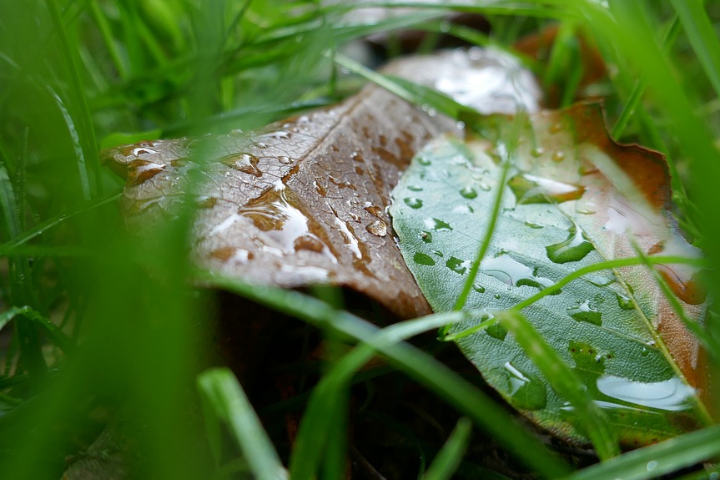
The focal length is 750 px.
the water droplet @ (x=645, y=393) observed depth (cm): 10
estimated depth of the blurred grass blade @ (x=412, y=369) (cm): 8
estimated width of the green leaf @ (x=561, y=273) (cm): 4
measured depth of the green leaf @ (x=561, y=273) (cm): 11
